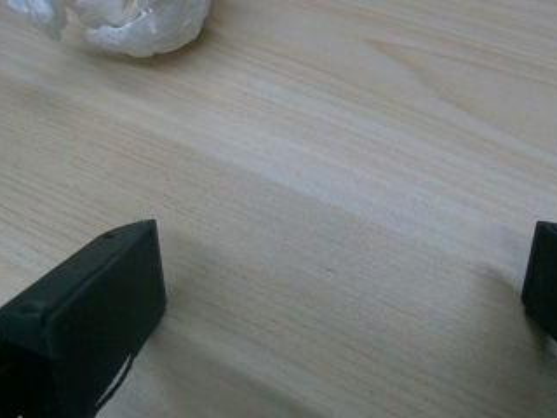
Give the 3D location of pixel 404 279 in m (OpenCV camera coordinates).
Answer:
(0.033, 0.019, 0.097)

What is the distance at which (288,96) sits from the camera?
128mm

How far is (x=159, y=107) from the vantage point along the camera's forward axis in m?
0.129

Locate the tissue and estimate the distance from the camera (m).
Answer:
[127,21], 0.127 m

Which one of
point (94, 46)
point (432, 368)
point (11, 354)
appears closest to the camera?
point (11, 354)

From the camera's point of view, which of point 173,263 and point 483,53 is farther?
point 483,53

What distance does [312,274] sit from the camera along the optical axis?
0.100 meters

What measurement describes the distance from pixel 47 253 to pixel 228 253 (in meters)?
0.050

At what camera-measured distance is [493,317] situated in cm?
9.1

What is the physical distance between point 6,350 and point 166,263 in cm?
5.0

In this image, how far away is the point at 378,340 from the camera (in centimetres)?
9.1

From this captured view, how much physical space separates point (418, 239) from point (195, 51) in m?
0.103

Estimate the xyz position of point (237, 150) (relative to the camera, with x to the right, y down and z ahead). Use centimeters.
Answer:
(-1.2, -1.8, 11.9)

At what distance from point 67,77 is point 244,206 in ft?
0.275

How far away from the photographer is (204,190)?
114 mm

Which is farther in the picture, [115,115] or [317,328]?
[115,115]

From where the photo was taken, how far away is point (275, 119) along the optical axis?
0.124 metres

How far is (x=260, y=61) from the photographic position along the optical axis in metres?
0.136
